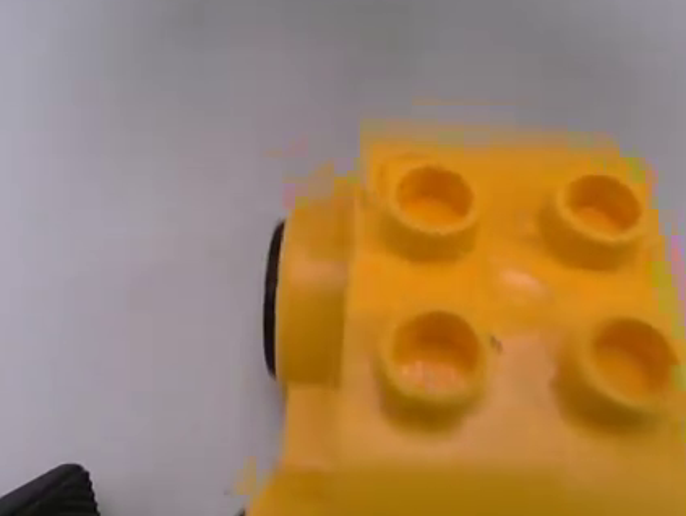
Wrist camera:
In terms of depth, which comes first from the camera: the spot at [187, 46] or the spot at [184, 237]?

spot at [184, 237]

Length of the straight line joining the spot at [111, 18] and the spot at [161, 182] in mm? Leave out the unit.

62

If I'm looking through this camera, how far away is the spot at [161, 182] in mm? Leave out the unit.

144

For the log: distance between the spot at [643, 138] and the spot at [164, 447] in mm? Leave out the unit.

127

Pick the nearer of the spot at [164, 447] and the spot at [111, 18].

spot at [164, 447]

